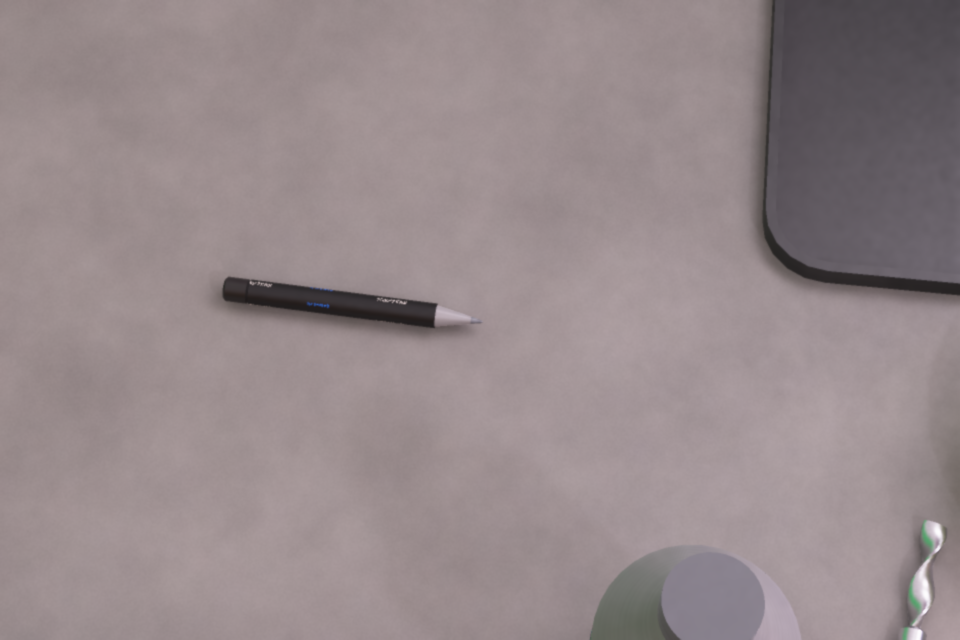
As far as I can tell, the pen at <341, 303> is 29 inches from the camera.
As far as I can tell, point <580, 607> is 27 inches from the camera.
As far as I can tell, point <643, 175> is 31 inches from the camera.
As far as I can tell, point <416, 306> is 29 inches from the camera.
As far as I can tell, point <889, 161> is 31 inches from the camera.
As far as I can tell, point <692, 277> is 30 inches from the camera.
The estimated depth of point <847, 436> from the camera is 29 inches.
